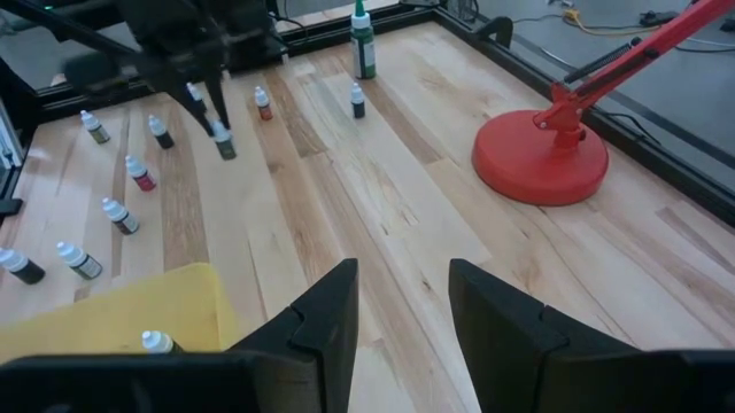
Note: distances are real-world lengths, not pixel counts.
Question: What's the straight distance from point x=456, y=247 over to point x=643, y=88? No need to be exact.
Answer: 236 centimeters

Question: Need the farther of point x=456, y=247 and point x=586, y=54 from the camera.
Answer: Point x=586, y=54

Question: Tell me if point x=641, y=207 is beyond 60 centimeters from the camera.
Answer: No

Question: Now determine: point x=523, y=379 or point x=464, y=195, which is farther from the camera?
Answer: Point x=464, y=195

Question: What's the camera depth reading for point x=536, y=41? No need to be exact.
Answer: 256 centimeters

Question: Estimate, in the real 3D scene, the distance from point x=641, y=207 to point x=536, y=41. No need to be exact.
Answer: 260 centimeters

